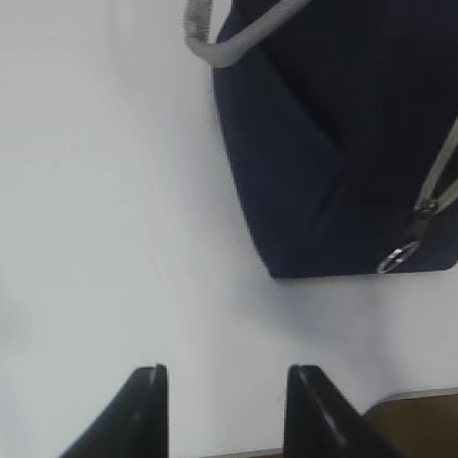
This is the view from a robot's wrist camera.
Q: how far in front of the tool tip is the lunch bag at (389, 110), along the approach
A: 0.203 metres.
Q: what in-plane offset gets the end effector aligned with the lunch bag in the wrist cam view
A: Right by 0.081 metres; up by 0.029 metres.
